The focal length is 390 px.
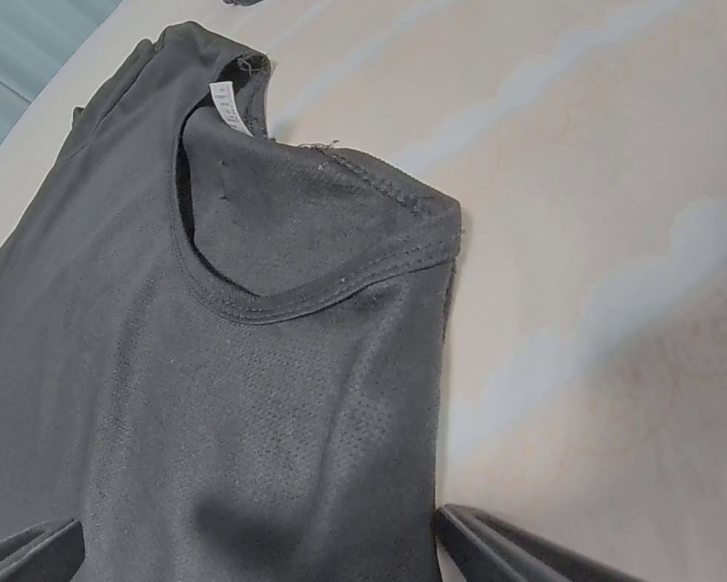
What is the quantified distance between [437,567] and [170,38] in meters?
0.364

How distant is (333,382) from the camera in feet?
0.340

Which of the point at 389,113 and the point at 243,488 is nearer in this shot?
the point at 243,488

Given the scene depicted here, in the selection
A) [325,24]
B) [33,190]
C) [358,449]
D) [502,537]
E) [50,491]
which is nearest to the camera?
[502,537]

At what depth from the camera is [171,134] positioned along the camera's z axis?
0.703 feet

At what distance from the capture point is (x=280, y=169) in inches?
5.58

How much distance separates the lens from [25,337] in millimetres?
198

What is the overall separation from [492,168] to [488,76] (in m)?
0.045

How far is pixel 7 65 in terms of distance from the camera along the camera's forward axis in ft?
3.126

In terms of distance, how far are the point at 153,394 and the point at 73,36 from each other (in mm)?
1659

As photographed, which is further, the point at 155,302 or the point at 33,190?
the point at 33,190

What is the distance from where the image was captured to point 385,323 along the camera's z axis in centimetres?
10.2

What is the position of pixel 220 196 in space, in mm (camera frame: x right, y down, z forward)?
(-63, -44, 165)

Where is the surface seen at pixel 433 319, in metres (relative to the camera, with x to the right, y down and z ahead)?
(0.018, 0.007, 0.101)

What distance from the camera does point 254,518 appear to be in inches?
3.68

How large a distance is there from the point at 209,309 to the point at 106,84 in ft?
1.134

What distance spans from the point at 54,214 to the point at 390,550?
34.7 cm

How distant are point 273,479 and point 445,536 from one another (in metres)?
0.048

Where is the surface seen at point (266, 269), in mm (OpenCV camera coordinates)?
(-34, -8, 136)

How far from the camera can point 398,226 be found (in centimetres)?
11.8

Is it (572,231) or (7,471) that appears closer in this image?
(572,231)

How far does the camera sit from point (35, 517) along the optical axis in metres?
0.120

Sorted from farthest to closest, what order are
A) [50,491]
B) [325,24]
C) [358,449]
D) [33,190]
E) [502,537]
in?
[33,190] > [325,24] > [50,491] > [358,449] > [502,537]
